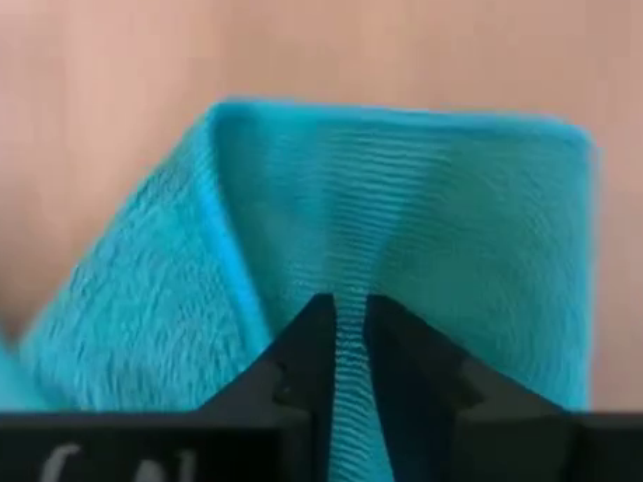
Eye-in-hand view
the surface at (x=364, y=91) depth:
0.121 m
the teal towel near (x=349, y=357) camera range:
0.109 m
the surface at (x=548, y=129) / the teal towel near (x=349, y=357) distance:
0.071 m
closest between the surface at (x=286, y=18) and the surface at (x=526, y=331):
the surface at (x=526, y=331)
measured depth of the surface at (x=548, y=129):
0.106 m
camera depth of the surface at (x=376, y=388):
0.097 m
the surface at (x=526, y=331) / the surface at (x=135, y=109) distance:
0.121 m
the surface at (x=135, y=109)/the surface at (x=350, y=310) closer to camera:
the surface at (x=350, y=310)
